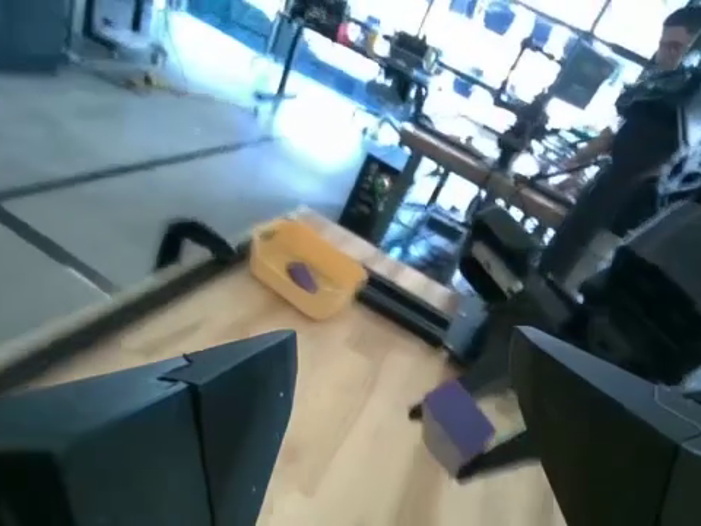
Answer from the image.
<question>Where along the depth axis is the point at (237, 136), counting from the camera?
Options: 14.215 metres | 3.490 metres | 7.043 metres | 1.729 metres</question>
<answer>3.490 metres</answer>
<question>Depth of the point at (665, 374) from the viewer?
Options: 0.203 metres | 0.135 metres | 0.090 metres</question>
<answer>0.203 metres</answer>
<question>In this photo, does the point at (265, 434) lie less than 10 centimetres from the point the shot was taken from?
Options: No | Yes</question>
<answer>Yes</answer>
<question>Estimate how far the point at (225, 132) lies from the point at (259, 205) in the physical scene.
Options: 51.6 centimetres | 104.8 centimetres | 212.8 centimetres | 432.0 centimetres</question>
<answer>104.8 centimetres</answer>
